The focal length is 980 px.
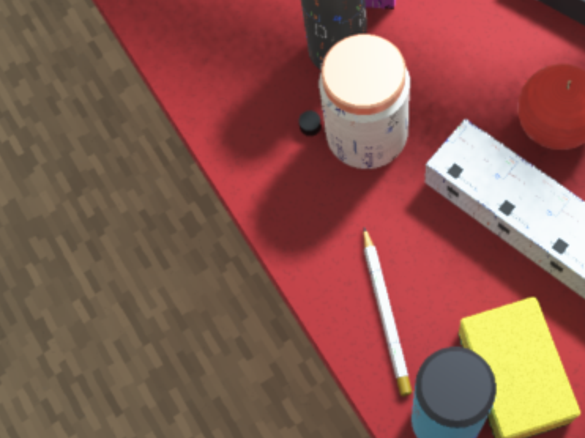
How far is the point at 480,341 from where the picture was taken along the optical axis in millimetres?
737

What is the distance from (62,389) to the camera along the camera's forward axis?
4.805ft

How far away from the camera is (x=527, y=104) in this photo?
79.0cm

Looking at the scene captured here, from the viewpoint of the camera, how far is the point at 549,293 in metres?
0.784

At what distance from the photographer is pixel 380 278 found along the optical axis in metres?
0.795

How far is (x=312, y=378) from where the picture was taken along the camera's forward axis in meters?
1.434

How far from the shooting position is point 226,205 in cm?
84.0

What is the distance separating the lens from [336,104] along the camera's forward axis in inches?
29.41

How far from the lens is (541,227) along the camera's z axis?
764 millimetres
